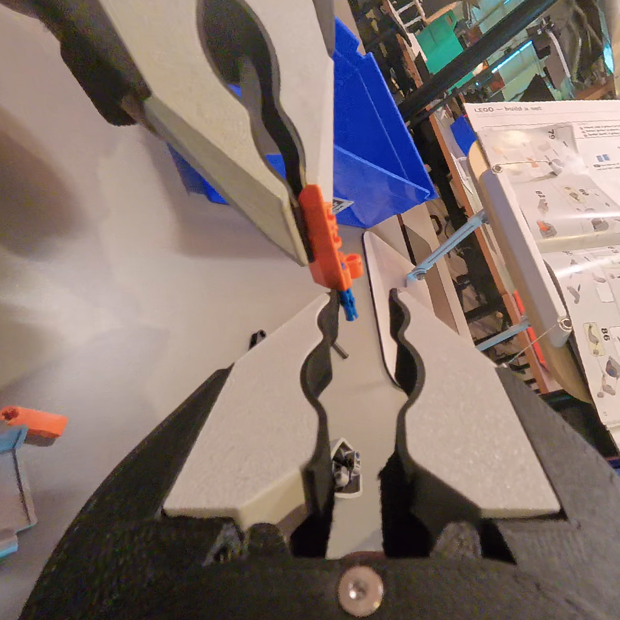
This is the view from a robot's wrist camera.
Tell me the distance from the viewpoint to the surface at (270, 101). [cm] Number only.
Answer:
12.6
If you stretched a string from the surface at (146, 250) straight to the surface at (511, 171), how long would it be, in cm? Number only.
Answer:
39.4
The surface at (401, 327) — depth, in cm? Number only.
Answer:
11.9
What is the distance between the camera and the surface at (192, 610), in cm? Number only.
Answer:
4.8
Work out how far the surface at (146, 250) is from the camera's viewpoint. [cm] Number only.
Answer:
25.6
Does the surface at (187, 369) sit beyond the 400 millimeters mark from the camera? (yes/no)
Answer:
no
